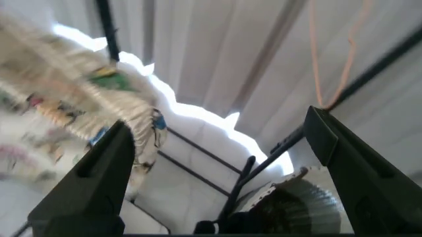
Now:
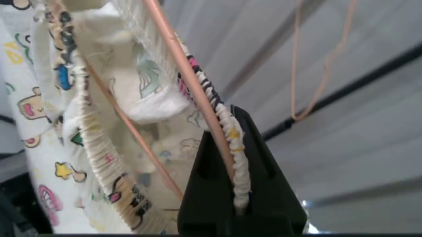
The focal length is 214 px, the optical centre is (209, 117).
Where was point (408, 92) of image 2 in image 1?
out of view
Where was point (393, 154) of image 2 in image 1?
out of view
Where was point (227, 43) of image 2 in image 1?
[234, 46]
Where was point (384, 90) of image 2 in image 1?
out of view
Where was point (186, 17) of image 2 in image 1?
[185, 34]
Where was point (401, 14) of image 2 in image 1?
out of view
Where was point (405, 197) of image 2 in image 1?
out of view
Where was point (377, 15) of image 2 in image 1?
out of view
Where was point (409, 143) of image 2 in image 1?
out of view
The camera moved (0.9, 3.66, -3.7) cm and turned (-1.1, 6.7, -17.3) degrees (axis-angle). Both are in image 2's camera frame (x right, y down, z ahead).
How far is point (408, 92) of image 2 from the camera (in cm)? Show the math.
In image 1: out of view, so can't triangulate
Estimated depth ~ 63.1 cm
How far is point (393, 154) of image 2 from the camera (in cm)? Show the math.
In image 1: out of view, so can't triangulate
Estimated depth ~ 73.5 cm
